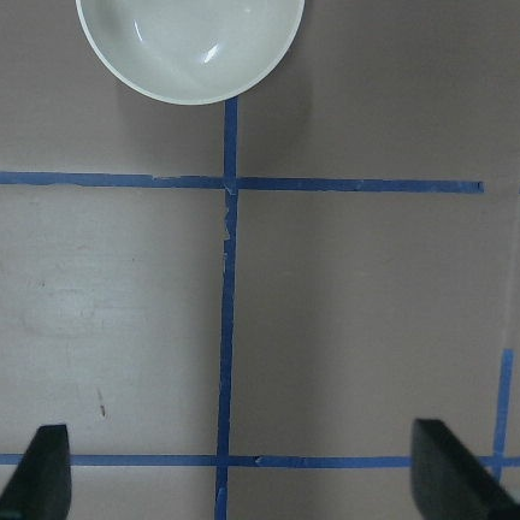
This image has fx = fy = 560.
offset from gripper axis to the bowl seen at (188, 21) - left by 2 centimeters and up by 19 centimeters
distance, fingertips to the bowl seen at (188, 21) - 35 centimeters
